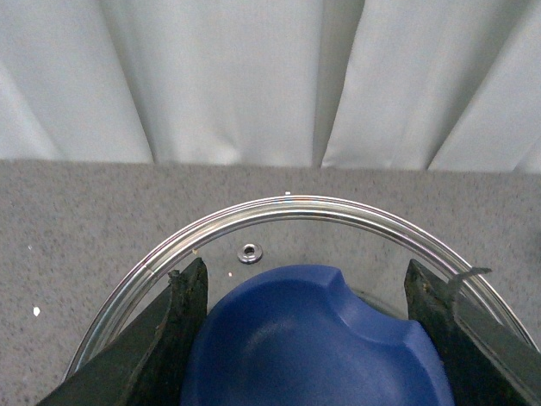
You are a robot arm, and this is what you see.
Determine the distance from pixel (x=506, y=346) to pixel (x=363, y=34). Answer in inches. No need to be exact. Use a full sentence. The actual distance between pixel (x=506, y=346) and pixel (x=363, y=34) is close to 10 inches.
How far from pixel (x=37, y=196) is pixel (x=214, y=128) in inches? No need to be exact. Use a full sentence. The 3D distance between pixel (x=214, y=128) and pixel (x=37, y=196) comes to 8 inches.
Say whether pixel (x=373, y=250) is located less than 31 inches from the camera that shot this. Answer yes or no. Yes
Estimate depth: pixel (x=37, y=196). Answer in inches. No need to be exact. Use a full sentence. Seen from the camera, pixel (x=37, y=196) lies at a depth of 14 inches.
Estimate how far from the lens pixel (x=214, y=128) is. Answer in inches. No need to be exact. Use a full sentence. The distance between the lens and pixel (x=214, y=128) is 15 inches.
